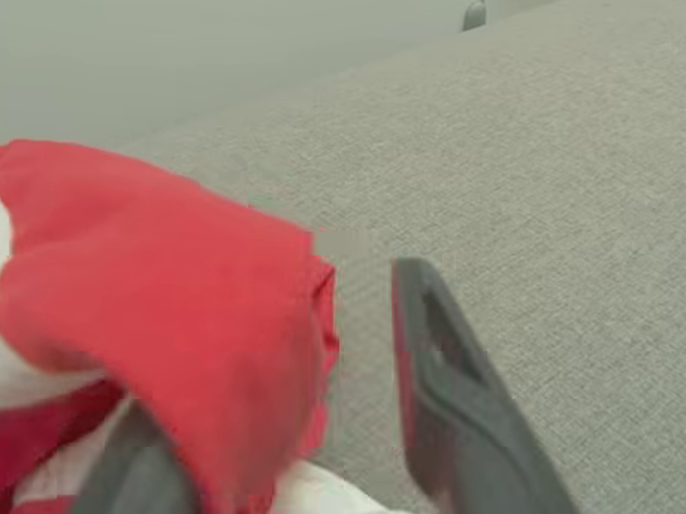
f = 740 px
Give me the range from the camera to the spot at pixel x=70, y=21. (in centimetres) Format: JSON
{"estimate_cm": 67.2}
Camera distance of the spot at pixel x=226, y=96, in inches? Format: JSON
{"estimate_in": 32.7}
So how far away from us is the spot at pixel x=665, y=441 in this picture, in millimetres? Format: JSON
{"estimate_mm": 269}
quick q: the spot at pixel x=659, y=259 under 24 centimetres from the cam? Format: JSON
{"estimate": false}
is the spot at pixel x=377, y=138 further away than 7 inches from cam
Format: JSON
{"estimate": true}
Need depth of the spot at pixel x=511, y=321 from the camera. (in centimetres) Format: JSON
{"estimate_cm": 31.4}
